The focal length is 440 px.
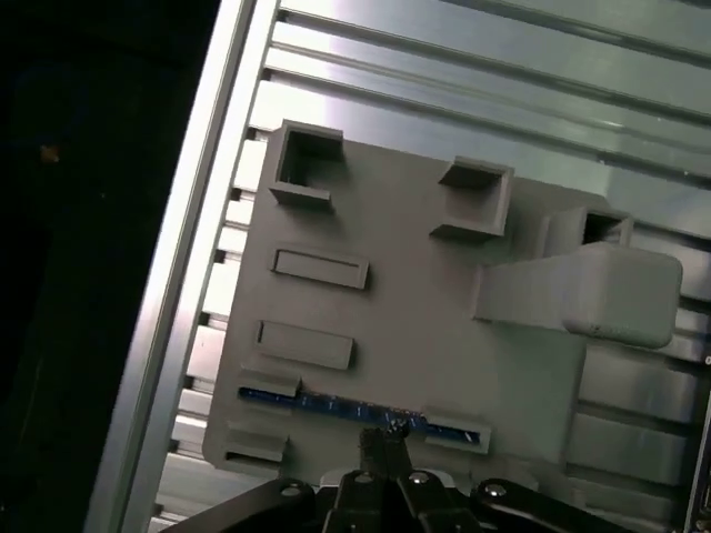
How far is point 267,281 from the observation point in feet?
0.871

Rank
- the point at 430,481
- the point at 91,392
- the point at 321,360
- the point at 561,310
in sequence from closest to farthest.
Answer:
the point at 430,481 → the point at 561,310 → the point at 321,360 → the point at 91,392

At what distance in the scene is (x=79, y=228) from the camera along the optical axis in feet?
3.534

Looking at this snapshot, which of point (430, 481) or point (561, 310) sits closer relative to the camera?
point (430, 481)

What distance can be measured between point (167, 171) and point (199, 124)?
2.957 feet

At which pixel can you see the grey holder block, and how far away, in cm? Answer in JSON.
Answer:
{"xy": [411, 288], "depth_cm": 26.7}

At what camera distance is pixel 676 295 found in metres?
0.131

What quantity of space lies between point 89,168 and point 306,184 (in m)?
1.049

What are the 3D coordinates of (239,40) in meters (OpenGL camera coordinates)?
(-0.074, 0.150, -0.283)

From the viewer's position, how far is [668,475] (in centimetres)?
27.3

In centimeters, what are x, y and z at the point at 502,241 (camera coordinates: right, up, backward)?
(9.1, 1.9, -27.0)

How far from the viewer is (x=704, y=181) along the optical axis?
0.285m

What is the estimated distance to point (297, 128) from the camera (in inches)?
9.14

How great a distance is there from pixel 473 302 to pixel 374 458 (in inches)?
5.68

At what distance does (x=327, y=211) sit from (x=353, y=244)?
26mm

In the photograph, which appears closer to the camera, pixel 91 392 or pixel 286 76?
pixel 286 76

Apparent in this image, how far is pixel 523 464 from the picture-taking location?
0.851ft

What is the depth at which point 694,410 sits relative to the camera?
275mm
